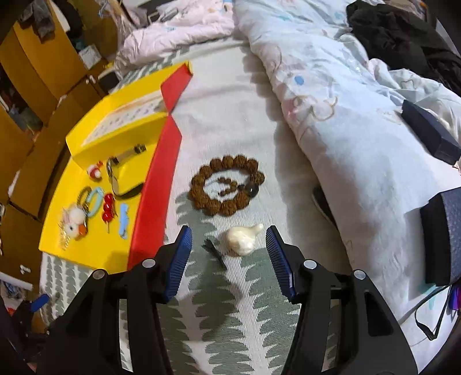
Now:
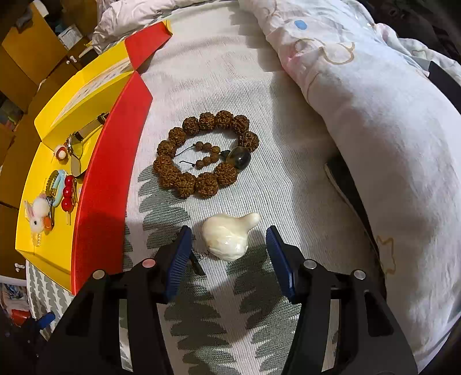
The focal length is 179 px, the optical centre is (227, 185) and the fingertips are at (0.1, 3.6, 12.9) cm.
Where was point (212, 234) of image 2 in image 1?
[232, 237]
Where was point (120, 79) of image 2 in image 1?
[155, 118]
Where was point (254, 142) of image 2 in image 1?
[261, 178]
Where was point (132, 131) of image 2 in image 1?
[169, 165]
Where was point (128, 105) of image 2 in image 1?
[167, 144]
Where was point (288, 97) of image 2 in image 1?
[287, 142]
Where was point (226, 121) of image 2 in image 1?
[241, 163]
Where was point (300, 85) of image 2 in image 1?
[295, 134]
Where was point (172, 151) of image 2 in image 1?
[203, 183]
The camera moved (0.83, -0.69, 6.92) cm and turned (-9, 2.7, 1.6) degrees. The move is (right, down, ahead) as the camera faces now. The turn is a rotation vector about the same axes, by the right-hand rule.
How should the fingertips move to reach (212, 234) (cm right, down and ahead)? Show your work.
In image 1: (232, 237)
Lens distortion: small
With the camera's turn undone = (232, 237) rotated by (9, -2.7, -1.6) degrees = (225, 208)
Disparity in y = 208 − 234 = -26 px
Pixels from centre = 208 − 185 = 23 px
Depth = (focal length × move down − pixels from centre × move ahead) ÷ disparity = (179 × (-0.69) − 23 × 6.92) ÷ (-26) = (-123.51 − 159.16) ÷ (-26) = -282.67 ÷ (-26) = 10.9 cm
Right of the camera = (x − centre x) × depth ÷ focal length = (212 − 227) × 10.9 ÷ 179 = -0.9 cm
Down from the camera = (y − centre y) × depth ÷ focal length = (234 − 185) × 10.9 ÷ 179 = 3.0 cm
From the fingertips = (right, down, depth) − fingertips = (-0.9, 3.0, 10.9) − (0.1, 3.6, 12.9) = (-1.0, -0.6, -2.0) cm
Between the fingers? maybe
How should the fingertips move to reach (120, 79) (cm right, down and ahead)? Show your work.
In image 1: (155, 118)
Lens distortion: too large to triangulate
Depth ≈ 18.1 cm
Right of the camera ≈ -14.9 cm
Down from the camera ≈ -14.7 cm
From the fingertips = (right, down, depth) − fingertips = (-14.9, -14.7, 18.1) − (0.1, 3.6, 12.9) = (-15.0, -18.3, 5.2) cm
Between the fingers? no
